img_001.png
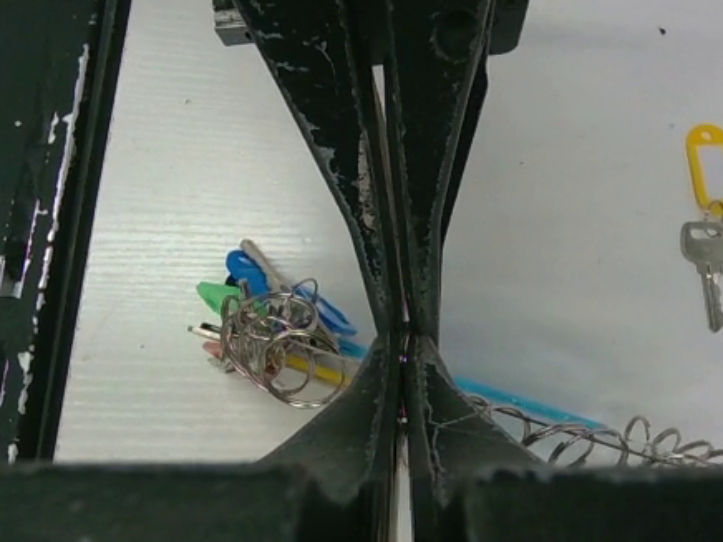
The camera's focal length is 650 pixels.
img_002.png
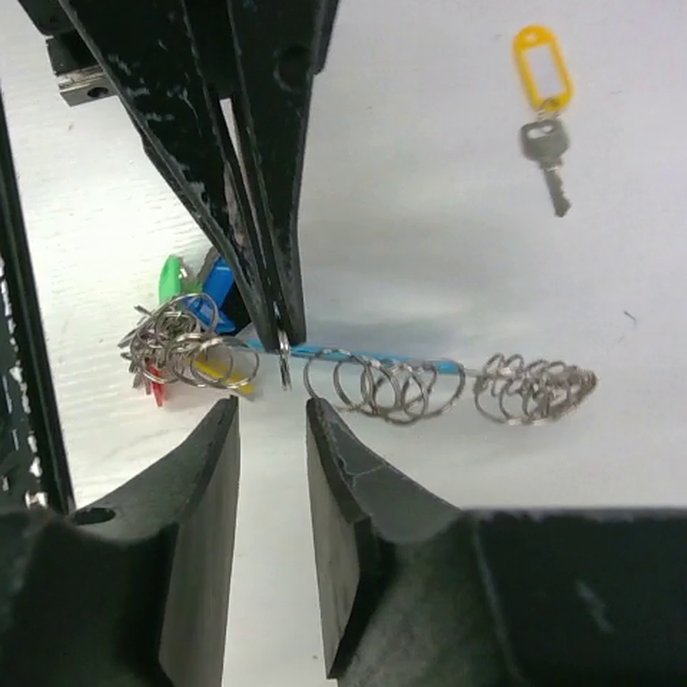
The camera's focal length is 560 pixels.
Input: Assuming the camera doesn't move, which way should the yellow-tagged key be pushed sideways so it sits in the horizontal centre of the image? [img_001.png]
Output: left
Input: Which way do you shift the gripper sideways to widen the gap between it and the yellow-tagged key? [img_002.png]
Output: left
